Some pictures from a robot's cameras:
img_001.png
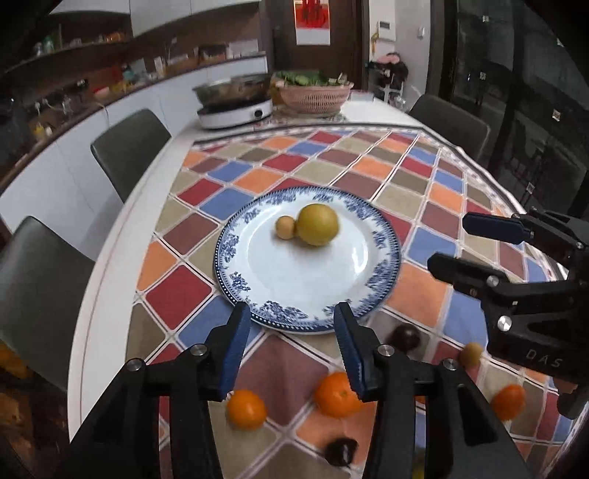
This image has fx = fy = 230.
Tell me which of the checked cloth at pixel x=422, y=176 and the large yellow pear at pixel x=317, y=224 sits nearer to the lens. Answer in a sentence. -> The large yellow pear is nearer.
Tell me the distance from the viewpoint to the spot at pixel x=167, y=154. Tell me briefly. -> 52.2 cm from the camera.
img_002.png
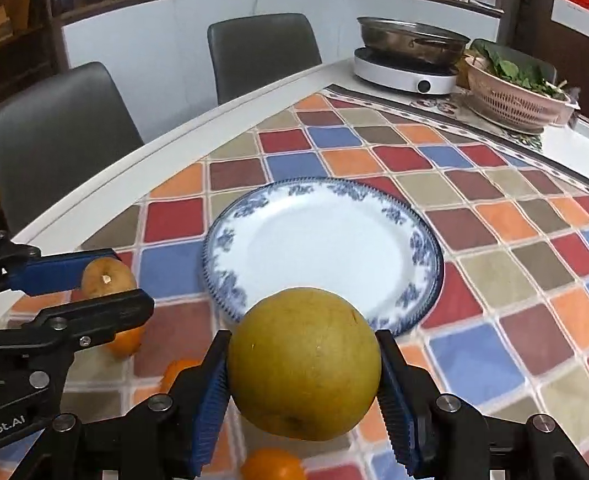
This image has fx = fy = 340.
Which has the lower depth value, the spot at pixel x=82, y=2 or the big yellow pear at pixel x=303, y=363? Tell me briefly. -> Looks like the big yellow pear at pixel x=303, y=363.
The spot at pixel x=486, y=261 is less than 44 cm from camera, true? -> yes
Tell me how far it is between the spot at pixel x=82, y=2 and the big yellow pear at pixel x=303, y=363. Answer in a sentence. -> It comes to 142.5 cm.
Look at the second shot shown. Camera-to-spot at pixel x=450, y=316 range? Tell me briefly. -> Around 26.1 cm.
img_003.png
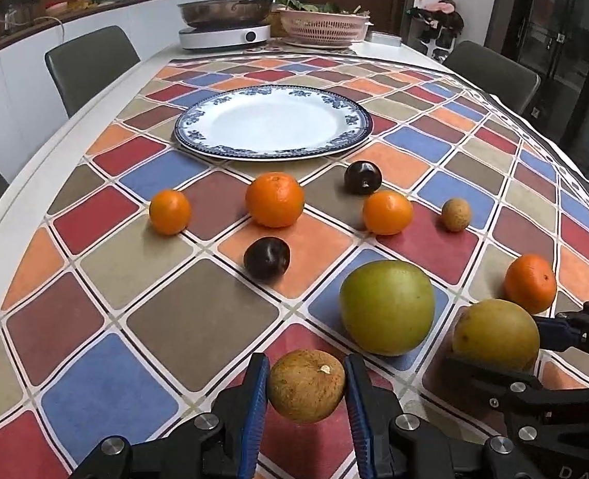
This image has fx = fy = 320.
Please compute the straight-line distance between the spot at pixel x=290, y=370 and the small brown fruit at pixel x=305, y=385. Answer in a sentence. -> That's roughly 0.7 cm.
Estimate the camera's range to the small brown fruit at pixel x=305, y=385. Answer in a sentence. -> It's about 9.4 cm away.
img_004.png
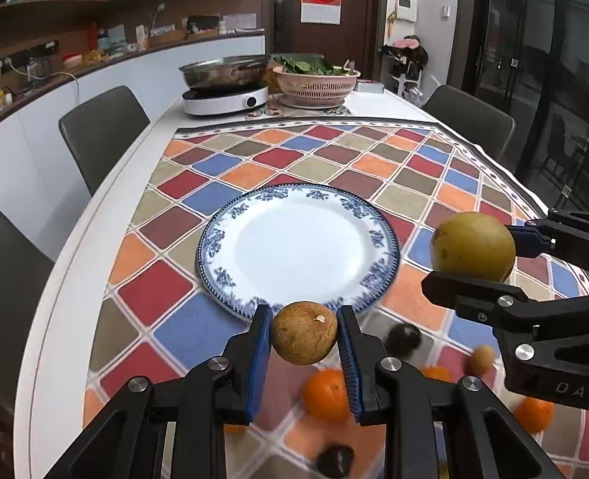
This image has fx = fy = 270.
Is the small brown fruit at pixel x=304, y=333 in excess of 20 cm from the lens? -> no
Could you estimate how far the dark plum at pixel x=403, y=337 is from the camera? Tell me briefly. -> Estimated at 19.8 cm.
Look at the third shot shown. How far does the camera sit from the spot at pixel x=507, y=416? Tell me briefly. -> 8.8 cm.
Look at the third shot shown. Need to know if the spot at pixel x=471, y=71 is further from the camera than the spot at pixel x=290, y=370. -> yes
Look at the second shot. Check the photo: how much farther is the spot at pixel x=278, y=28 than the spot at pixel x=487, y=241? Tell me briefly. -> 50.8 cm more distance.
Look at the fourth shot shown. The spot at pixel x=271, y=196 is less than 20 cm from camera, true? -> no
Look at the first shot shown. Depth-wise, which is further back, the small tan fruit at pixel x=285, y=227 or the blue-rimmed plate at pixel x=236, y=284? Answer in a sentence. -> The small tan fruit lies farther out.
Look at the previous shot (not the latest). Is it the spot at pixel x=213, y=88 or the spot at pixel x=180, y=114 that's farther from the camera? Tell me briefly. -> The spot at pixel x=213, y=88, I'd say.
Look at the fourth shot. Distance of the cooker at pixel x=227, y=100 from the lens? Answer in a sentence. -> It's about 61.0 cm away.
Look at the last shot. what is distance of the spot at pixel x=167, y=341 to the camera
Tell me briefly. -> Roughly 21.7 cm from the viewpoint.
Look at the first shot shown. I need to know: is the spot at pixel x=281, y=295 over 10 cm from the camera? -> yes
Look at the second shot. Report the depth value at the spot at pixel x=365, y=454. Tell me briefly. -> About 18.4 cm from the camera.
